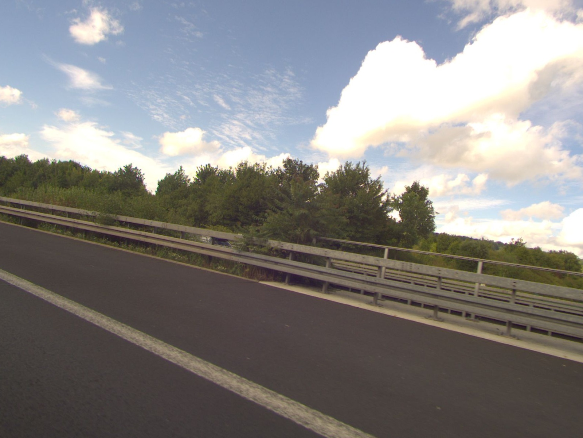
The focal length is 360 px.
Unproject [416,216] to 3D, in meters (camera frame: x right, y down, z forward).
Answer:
(13.51, -0.20, 38.76)

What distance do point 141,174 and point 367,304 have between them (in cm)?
5634

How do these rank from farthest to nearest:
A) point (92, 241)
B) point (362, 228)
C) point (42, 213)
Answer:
point (362, 228) > point (42, 213) > point (92, 241)

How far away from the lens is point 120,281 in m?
7.16

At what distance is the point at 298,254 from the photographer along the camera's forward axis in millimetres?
10576

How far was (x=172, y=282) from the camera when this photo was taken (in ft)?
25.5

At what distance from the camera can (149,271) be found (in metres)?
8.87

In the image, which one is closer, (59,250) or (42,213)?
(59,250)

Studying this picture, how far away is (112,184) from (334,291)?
52339 millimetres

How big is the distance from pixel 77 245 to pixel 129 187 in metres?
45.8

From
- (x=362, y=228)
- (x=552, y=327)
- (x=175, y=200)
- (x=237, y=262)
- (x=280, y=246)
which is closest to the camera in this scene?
(x=552, y=327)

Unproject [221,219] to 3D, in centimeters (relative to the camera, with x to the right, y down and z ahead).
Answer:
(-780, 11, 4025)

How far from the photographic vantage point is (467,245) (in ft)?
245

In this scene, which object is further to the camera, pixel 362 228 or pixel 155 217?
pixel 362 228

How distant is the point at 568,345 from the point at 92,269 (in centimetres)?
968

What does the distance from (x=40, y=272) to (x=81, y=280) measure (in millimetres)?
911

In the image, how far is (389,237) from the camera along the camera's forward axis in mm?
39605

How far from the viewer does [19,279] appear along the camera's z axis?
20.5 feet

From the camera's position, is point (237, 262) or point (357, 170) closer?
point (237, 262)

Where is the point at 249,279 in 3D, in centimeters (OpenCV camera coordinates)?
(-112, 153, 952)

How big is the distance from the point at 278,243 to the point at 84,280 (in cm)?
457

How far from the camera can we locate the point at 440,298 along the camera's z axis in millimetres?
7136

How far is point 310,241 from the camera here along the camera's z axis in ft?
35.1
